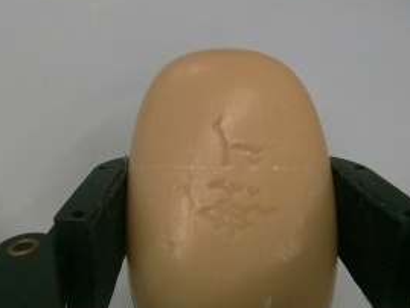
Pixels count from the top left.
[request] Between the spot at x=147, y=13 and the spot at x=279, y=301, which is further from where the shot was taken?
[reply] spot at x=147, y=13
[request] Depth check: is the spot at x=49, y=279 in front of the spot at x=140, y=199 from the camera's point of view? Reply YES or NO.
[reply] YES
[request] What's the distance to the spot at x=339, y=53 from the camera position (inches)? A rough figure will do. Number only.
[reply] 8
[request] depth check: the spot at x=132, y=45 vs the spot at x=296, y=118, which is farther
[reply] spot at x=132, y=45
